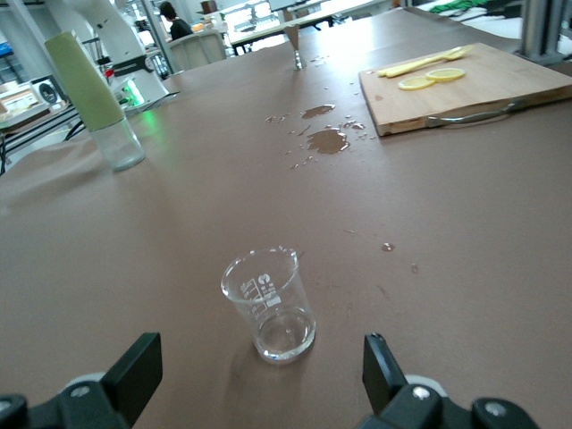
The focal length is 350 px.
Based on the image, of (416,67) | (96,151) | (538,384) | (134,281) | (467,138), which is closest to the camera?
(538,384)

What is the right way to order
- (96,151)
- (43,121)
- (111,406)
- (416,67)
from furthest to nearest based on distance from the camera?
(43,121) → (96,151) → (416,67) → (111,406)

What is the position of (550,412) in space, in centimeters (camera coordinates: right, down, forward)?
(12.3, 9.2, 16.2)

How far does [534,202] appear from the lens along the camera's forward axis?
0.929 feet

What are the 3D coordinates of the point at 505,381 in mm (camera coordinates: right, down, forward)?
(113, 86, 178)

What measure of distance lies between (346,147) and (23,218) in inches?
21.44

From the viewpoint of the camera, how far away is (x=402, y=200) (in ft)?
1.09

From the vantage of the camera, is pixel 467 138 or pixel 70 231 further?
pixel 70 231

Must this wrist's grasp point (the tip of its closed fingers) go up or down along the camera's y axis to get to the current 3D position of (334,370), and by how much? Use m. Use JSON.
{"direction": "down", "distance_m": 0.033}

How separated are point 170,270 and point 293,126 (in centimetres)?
35.9

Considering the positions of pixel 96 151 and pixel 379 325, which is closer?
pixel 379 325

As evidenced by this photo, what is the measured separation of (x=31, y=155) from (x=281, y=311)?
1.09 metres

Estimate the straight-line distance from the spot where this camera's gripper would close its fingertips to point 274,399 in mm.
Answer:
62

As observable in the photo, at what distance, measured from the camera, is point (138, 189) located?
0.55 metres

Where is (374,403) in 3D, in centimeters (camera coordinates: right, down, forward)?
(3.3, 7.1, 13.1)

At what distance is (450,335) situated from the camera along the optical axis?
20.7 cm

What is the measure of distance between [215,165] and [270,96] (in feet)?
1.18

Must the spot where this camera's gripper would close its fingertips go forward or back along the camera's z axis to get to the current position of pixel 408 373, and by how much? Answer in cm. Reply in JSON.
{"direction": "forward", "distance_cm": 3.1}

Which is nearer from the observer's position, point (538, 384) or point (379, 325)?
point (538, 384)

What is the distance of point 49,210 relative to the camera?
1.896 ft

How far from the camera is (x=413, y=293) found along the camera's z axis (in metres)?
0.24

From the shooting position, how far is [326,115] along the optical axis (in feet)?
1.98

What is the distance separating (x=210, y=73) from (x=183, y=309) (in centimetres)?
134.2

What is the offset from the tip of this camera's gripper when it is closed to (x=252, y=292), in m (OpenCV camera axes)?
(-0.014, -0.008, 0.071)

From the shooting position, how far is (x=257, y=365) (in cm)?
22.5

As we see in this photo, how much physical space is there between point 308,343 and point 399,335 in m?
0.06

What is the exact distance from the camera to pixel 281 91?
2.764 ft
